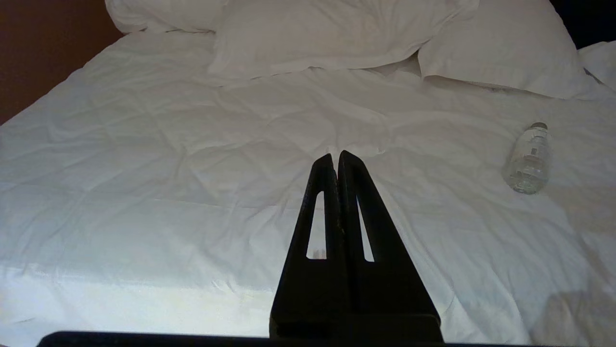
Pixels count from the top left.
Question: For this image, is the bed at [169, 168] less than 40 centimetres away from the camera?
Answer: No.

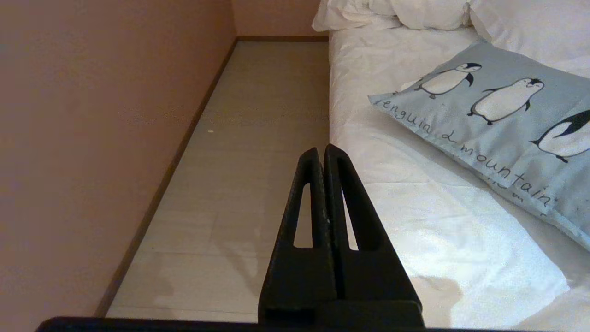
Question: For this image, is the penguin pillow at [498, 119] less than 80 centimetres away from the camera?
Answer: Yes.

